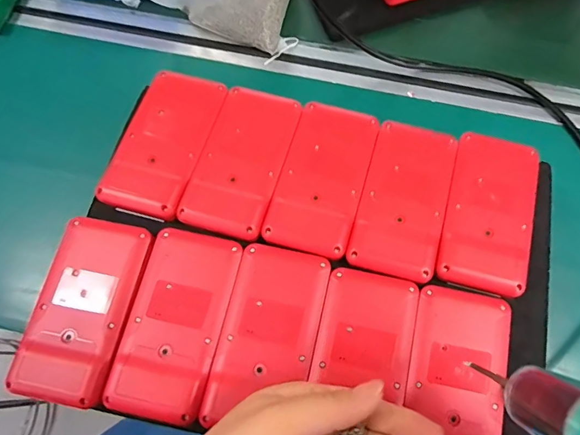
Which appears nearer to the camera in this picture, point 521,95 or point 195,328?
point 195,328

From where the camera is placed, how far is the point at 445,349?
25.7 centimetres

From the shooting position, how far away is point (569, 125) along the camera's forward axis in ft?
1.263

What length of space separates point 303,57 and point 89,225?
0.885 ft

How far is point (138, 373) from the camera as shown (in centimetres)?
27.3

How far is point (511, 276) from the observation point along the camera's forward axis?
26.6 cm

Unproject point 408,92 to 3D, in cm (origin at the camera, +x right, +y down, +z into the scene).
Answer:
(12.2, -12.8, 41.9)

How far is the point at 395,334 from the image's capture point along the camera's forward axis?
26.4cm

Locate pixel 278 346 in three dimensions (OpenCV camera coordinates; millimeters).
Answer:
(-7, 84, 271)

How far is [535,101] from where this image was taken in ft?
1.317

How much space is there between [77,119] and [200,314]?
1.880ft

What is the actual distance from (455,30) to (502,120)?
129 mm

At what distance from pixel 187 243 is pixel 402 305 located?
6.11 inches

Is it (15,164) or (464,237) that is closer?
(464,237)

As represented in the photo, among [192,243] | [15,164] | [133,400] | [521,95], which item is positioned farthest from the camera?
[15,164]

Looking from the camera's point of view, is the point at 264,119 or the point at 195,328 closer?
the point at 195,328

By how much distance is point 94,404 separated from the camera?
273 mm

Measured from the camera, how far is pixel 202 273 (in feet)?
0.954

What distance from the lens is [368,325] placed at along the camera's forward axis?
26.8 centimetres

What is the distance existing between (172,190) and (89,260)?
2.93 inches

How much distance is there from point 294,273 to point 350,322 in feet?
0.164

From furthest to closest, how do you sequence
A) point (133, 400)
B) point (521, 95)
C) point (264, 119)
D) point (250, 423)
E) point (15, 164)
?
point (15, 164), point (521, 95), point (264, 119), point (133, 400), point (250, 423)

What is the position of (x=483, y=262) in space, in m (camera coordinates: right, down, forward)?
(0.134, 0.031, 0.273)
